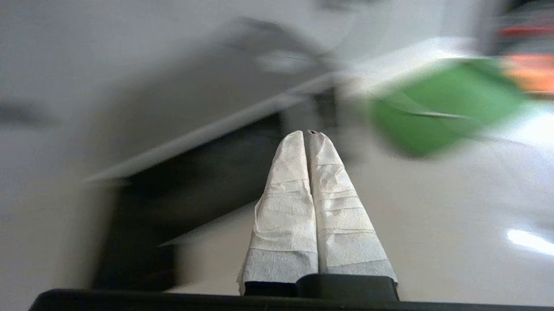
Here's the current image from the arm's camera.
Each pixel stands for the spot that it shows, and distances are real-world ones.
How distant is the spot at pixel (510, 201) from the spot at pixel (176, 246)? about 0.725 metres
Compute the depth difference, the spot at pixel (264, 150) minus the spot at pixel (293, 79). about 0.076 metres
Find out if the spot at pixel (457, 135) is farther than 0.4 metres from the camera yes
Compute the depth of the spot at pixel (42, 122) in camera coordinates. about 0.780 metres
Along the viewing direction, how far away is the spot at pixel (489, 282)? about 0.473 metres
Depth ordering question: the spot at pixel (176, 246) in front of the spot at pixel (510, 201) relative to the camera? no
Can you estimate how far the spot at pixel (457, 135) is from the spot at pixel (489, 282)? about 0.343 metres
